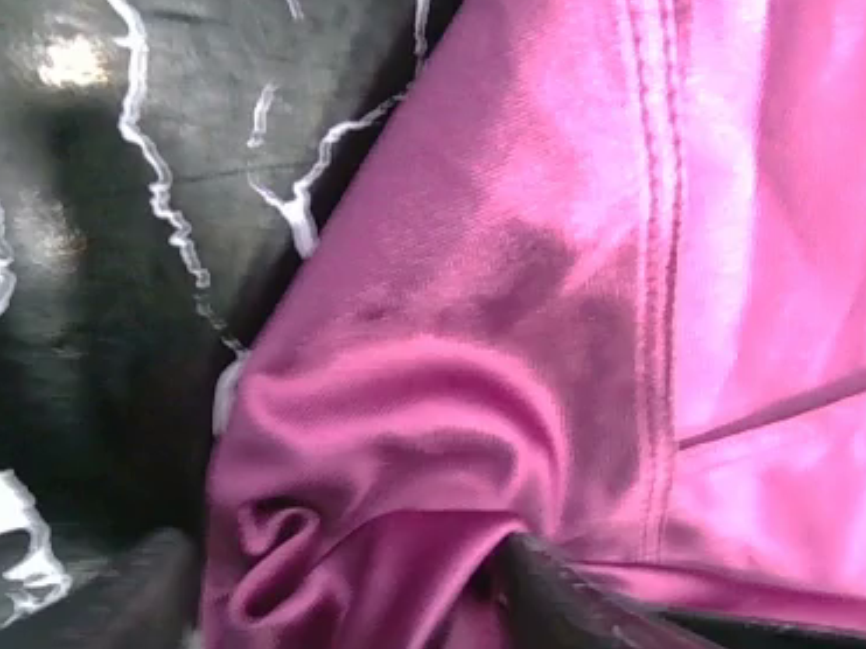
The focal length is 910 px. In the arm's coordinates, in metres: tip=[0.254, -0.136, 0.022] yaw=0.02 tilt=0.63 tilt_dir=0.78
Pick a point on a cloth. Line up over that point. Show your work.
Cloth: at (694, 285)
Going straight down, the gripper lands at: (330, 539)
Error right in the picture ≈ 0.076 m
Error up in the picture ≈ 0.034 m
Picture right, in the arm's axes = (cos(yaw), sin(yaw)) = (cos(0.02), sin(0.02)) = (1.000, 0.020)
Picture up, in the arm's axes = (-sin(yaw), cos(yaw)) = (-0.020, 1.000)
Move = error right × picture right + error up × picture up = 0.076 × (1.000, 0.020) + 0.034 × (-0.020, 1.000) = (0.075, 0.036) m
Goal = tip + move = (0.254, -0.136) + (0.075, 0.036) = (0.329, -0.100) m
Distance to move = √(0.075² + 0.036²) = 0.083 m
Already lined up (within 0.02 m)? 0.083 ≥ 0.02, so no
